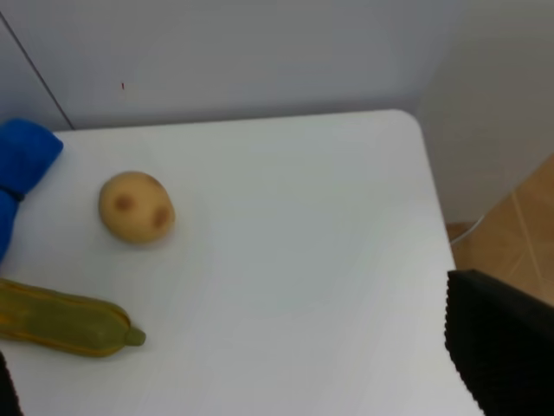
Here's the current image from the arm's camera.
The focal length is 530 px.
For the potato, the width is 7.1 centimetres.
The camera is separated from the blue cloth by 54.5 centimetres.
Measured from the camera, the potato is 52.1 centimetres away.
